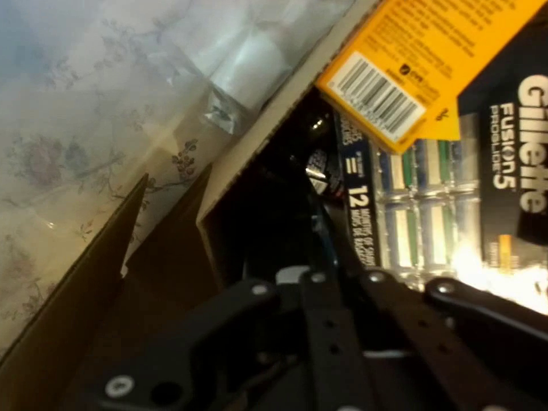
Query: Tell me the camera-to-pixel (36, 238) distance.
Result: 0.306 metres
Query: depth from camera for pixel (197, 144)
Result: 0.289 metres
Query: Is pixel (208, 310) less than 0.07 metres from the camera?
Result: nope
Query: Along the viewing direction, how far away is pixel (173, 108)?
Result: 0.279 metres
